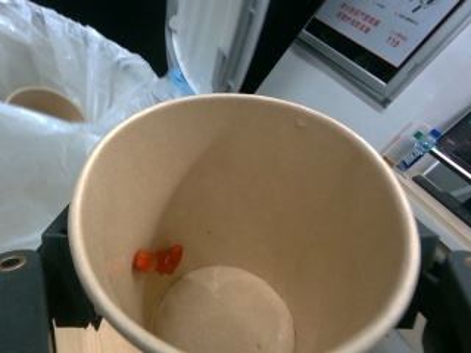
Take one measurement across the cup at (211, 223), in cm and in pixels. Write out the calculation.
Real size ≈ 7.3 cm
Endpoints: (69, 223), (414, 223)
Apparent size = 414 − 69 = 345 px
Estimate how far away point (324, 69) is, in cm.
147.0
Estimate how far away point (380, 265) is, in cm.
7.2
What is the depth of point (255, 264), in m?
0.14
